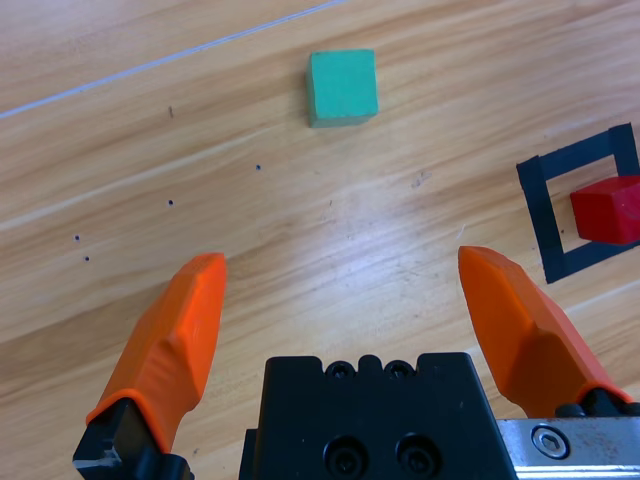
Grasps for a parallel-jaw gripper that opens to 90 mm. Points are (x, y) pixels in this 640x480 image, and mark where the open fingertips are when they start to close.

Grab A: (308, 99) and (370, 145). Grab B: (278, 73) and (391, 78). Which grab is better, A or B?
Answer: B

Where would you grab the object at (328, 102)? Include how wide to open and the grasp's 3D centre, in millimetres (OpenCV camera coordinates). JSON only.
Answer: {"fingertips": [[292, 97], [380, 94]], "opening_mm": 62, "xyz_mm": [12, -102, 272]}

